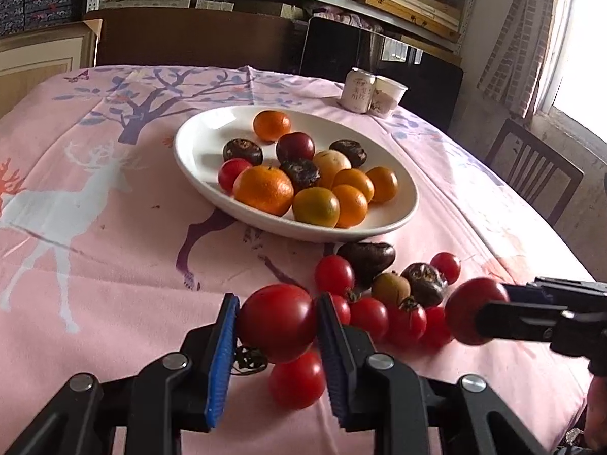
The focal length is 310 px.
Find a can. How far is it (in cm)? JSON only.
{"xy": [357, 90], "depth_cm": 59.9}
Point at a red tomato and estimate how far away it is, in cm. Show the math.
Location: (275, 328)
Edges: (247, 299), (312, 342)
Apparent size = sqrt((312 - 247)**2 + (342 - 299)**2) = 78 px
Real size ~ 2.9 cm
Depth = focal length * real size / apparent size = 310 * 2.9 / 78 = 11.5 cm
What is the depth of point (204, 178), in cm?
28.4
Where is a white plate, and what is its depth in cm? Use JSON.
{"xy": [200, 136], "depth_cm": 32.5}
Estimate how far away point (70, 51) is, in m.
0.887
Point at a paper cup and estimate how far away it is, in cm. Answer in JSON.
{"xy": [390, 96], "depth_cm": 60.2}
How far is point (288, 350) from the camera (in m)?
0.105
